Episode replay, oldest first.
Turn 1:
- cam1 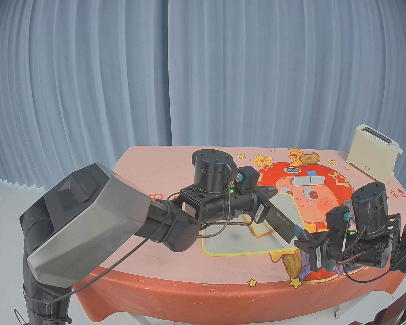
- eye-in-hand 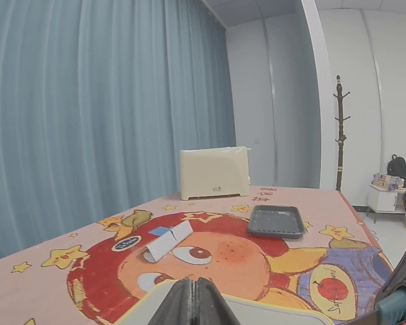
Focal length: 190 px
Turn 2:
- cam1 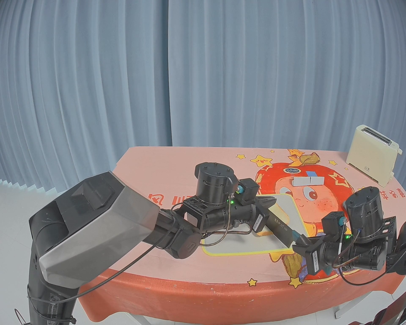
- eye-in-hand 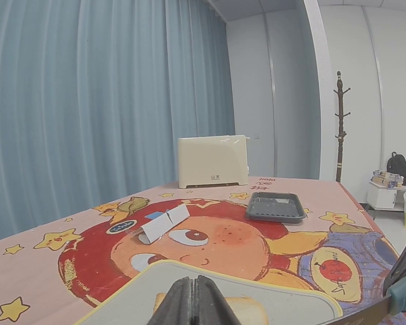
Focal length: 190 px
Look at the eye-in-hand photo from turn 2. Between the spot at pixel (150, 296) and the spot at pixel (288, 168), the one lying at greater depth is the spot at pixel (288, 168).
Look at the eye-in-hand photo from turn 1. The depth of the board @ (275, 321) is 0.13 m.
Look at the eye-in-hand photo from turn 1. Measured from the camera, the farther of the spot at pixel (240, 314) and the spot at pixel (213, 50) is the spot at pixel (213, 50).
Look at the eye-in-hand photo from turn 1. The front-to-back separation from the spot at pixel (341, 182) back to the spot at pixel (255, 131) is 0.97 m.
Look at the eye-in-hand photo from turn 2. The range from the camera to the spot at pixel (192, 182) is 0.57 m.
